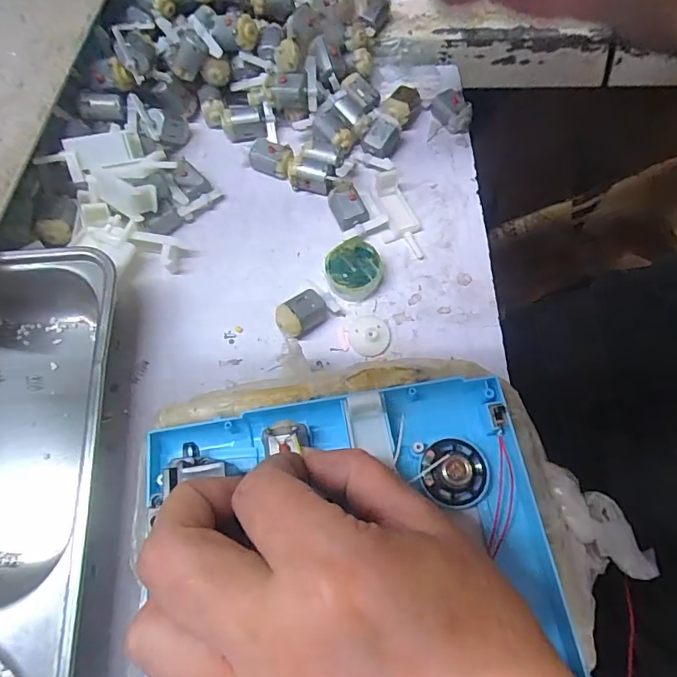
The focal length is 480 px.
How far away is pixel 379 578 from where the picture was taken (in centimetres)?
12.5

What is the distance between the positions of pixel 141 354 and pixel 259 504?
15.7 centimetres

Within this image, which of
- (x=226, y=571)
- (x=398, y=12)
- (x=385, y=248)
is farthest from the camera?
(x=398, y=12)

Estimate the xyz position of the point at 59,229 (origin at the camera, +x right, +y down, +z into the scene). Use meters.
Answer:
(-0.168, -0.065, 0.287)

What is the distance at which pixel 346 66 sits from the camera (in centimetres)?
32.6

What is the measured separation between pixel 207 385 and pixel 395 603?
0.575 feet

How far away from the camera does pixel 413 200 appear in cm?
31.2

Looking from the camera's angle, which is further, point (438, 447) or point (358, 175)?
point (358, 175)

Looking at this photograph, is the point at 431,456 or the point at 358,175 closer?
the point at 431,456

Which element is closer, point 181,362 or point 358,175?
point 181,362

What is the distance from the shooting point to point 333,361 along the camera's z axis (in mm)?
271

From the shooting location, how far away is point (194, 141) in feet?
1.08

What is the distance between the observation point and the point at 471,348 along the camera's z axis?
10.83 inches

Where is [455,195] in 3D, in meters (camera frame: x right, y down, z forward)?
(0.077, -0.094, 0.313)

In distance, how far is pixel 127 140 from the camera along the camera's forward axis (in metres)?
0.28

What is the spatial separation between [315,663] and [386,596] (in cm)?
2.5

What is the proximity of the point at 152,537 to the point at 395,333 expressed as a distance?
0.17m

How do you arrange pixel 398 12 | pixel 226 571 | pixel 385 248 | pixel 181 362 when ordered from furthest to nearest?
pixel 398 12 > pixel 385 248 > pixel 181 362 > pixel 226 571

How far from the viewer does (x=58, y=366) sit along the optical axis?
26.7cm

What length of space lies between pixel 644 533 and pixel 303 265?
29.4 centimetres

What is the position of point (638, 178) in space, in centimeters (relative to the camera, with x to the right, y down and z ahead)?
(34.5, -18.5, 54.6)

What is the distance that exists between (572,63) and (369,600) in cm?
41.9

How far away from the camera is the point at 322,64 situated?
31.5cm
